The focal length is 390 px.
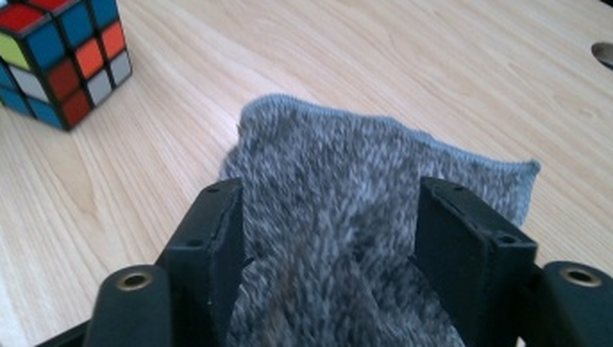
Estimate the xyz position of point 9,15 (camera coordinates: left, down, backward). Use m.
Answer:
(0.122, -0.065, -0.157)

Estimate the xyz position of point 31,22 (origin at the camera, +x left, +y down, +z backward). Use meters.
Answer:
(0.113, -0.062, -0.157)

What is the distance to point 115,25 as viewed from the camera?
0.198 m

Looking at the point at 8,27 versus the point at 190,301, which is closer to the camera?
the point at 190,301

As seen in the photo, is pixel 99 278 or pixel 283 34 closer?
pixel 99 278

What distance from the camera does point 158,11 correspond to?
270mm

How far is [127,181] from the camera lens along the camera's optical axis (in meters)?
0.185

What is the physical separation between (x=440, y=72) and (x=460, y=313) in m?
0.229

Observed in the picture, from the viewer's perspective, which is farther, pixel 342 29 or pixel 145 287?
pixel 342 29

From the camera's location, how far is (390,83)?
0.262 metres

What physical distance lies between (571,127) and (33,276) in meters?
0.316

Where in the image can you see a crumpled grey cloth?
(365, 151)

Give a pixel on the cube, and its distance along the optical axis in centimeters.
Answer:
(27,45), 15.6 centimeters

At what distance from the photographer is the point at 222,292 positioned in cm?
7.8

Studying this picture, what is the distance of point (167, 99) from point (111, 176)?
5.9 cm

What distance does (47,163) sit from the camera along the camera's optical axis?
184mm

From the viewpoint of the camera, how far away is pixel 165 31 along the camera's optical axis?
0.846 feet

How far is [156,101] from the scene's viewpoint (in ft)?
0.719

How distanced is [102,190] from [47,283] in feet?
0.153
